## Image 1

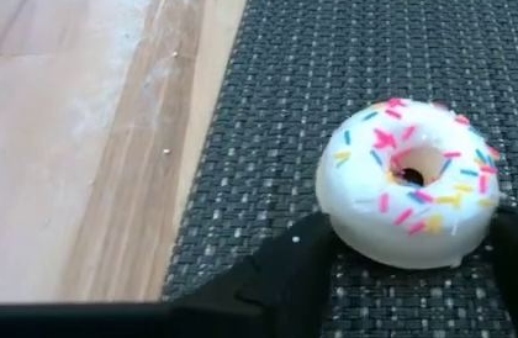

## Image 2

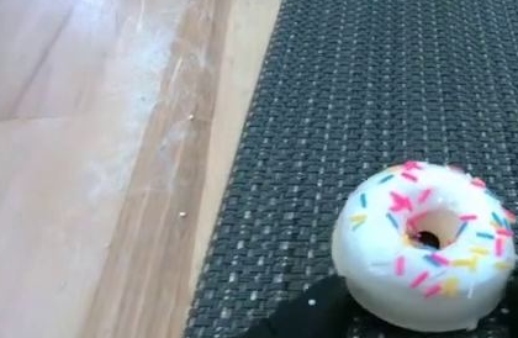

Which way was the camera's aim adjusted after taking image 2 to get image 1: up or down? Down.
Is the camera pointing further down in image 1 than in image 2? Yes.
